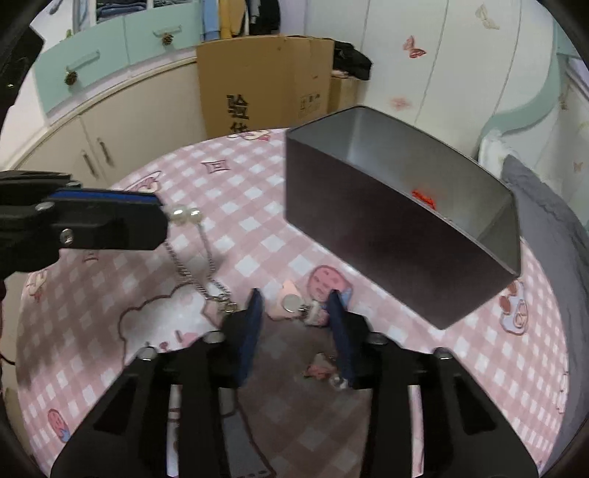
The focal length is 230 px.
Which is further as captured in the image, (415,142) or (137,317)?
(415,142)

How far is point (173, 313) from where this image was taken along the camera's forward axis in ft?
0.375

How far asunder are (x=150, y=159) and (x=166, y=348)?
87.7cm

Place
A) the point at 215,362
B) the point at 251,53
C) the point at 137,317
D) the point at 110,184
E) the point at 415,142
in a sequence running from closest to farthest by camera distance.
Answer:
the point at 215,362, the point at 137,317, the point at 415,142, the point at 251,53, the point at 110,184

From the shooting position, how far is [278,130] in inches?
9.92

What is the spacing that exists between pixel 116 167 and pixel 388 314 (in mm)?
901

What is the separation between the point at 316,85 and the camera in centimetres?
68.3

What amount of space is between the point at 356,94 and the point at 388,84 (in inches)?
7.58

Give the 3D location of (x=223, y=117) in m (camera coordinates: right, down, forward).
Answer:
(-0.275, -0.481, 0.780)

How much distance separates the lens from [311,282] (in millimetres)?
132

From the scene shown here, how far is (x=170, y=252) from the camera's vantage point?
140 mm

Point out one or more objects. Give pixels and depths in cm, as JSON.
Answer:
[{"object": "tin box", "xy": [368, 235], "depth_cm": 11.4}, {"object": "silver disc", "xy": [291, 303], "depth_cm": 12.3}, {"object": "pink checked tablecloth", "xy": [221, 191], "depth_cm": 17.8}]

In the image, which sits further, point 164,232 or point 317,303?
point 317,303

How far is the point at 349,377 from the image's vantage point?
2.64 inches

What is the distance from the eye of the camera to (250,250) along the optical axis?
14.4 cm

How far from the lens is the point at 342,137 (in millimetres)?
164

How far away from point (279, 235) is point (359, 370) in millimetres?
104

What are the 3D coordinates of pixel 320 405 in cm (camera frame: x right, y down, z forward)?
(1.3, 8.1, 8.9)
